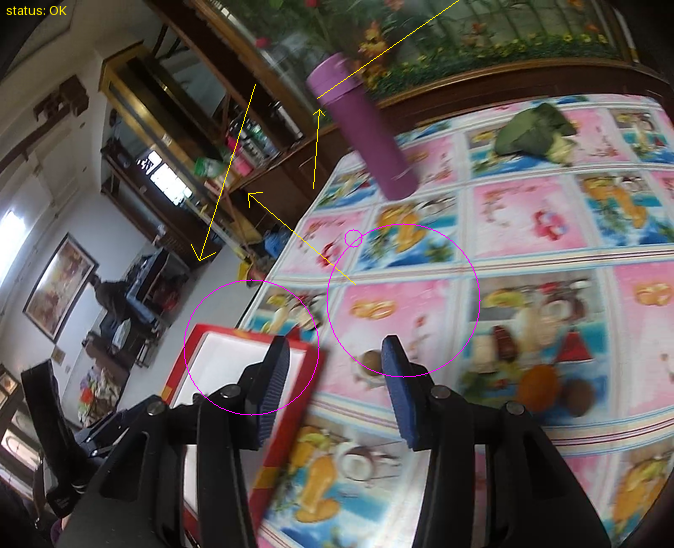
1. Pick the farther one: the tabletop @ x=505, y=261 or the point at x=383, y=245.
point at x=383, y=245
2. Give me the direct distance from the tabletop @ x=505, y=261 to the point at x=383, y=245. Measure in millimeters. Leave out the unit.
153
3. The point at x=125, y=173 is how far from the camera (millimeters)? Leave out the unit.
2455
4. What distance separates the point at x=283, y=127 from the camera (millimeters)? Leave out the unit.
1383
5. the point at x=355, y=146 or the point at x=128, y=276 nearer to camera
point at x=355, y=146
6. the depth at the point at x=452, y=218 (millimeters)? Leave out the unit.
278
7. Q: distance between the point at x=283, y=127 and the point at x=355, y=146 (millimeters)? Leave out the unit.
1338
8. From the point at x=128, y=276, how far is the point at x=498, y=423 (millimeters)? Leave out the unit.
4756
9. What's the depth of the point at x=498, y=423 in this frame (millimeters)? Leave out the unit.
62
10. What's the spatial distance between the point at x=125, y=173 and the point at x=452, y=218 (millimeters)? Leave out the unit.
3920
